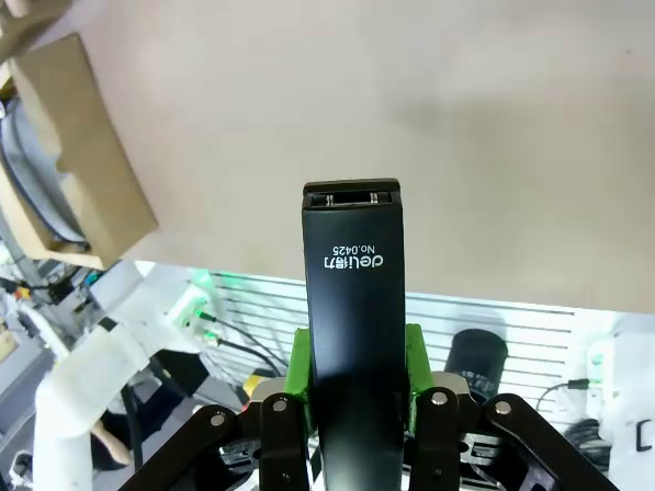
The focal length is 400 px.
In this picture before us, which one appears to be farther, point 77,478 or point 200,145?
point 77,478

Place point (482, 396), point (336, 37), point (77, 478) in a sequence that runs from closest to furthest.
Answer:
1. point (336, 37)
2. point (482, 396)
3. point (77, 478)

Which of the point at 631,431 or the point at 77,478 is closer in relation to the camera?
the point at 631,431

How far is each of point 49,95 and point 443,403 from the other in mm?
401

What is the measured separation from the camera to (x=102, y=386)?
551mm

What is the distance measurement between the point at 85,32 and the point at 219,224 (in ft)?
0.82

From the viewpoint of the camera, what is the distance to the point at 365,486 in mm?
114

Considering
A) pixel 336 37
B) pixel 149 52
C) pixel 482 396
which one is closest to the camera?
pixel 336 37

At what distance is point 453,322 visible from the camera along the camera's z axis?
509 mm

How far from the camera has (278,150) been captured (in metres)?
0.29

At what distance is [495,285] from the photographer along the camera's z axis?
0.897 feet

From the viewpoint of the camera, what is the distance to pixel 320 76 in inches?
9.54

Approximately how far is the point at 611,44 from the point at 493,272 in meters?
0.17

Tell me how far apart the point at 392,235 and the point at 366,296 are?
18 millimetres

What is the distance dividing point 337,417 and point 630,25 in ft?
0.74

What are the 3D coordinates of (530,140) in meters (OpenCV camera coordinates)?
(0.117, -0.061, 0.205)

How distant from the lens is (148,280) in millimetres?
722

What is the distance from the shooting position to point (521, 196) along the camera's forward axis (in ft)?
0.74

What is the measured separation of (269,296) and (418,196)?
1.467ft

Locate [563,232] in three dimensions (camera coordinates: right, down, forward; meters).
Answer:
(0.151, -0.009, 0.225)

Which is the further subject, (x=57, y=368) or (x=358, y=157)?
(x=57, y=368)

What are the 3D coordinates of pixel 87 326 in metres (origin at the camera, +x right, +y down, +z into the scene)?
(-1.547, 0.507, 2.207)

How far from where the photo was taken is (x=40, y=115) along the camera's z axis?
0.29 meters
